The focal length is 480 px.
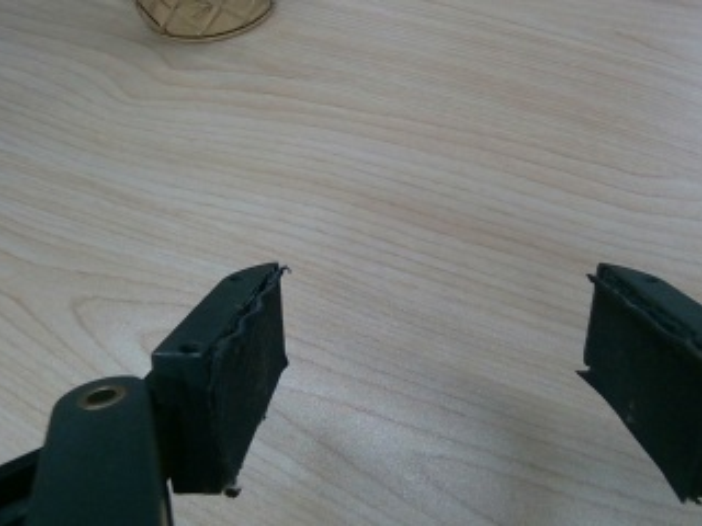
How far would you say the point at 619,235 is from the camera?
6.06 inches

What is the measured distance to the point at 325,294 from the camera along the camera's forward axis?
15.1 centimetres

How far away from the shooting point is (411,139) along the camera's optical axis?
190 millimetres

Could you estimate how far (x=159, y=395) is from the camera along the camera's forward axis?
0.230 ft

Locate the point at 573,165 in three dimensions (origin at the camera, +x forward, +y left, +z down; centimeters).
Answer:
(17.4, -8.5, -3.7)

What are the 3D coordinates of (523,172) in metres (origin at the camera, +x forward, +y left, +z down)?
(0.175, -0.065, -0.034)

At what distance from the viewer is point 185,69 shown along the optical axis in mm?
231

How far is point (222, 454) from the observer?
0.073 metres

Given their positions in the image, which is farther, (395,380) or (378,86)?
(378,86)

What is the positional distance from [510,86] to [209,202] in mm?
136

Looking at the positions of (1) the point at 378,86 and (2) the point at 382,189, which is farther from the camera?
(1) the point at 378,86

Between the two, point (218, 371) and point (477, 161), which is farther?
point (477, 161)

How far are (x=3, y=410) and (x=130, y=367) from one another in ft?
0.112

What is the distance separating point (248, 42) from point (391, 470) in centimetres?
21.1

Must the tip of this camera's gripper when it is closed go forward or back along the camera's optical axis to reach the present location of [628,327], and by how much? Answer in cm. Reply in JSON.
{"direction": "back", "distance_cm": 3.3}

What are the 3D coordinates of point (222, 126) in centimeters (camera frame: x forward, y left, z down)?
(20.5, 5.3, -5.7)

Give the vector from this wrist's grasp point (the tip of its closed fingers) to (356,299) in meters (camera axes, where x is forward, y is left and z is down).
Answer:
(0.039, 0.017, 0.005)

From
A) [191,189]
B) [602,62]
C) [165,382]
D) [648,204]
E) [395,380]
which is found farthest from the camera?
[602,62]

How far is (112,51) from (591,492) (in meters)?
0.273

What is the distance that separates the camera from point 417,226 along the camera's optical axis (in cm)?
16.4

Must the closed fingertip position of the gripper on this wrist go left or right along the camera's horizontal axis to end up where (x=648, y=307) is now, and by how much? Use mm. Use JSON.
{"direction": "right", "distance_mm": 30}

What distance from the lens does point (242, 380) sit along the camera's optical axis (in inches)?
3.20

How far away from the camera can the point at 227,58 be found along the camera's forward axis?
23.5 centimetres

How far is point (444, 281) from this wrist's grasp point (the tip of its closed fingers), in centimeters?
4.0

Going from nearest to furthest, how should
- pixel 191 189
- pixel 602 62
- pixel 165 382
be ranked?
pixel 165 382 → pixel 191 189 → pixel 602 62

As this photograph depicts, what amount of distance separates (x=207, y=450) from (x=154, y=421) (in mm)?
10

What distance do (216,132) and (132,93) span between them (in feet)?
0.173
